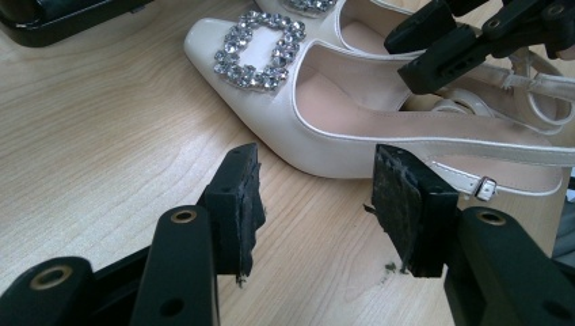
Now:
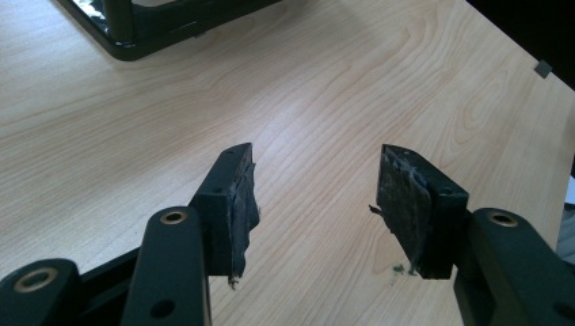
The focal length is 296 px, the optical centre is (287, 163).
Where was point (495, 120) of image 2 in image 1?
hidden
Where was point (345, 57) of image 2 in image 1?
hidden
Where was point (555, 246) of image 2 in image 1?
[552, 249]
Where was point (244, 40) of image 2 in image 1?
[196, 14]
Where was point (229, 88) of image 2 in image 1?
[174, 80]
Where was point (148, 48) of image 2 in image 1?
[64, 29]
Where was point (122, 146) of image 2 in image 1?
[27, 163]
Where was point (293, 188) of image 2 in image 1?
hidden
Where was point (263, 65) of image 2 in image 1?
hidden
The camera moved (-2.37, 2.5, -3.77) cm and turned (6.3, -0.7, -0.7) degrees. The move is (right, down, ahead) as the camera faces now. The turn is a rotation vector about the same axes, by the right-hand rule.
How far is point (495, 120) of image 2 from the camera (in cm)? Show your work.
Same point in image 1: hidden, so can't triangulate
Estimated depth ≈ 33.8 cm
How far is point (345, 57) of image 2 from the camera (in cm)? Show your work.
Same point in image 1: hidden, so can't triangulate
Estimated depth ≈ 29.8 cm
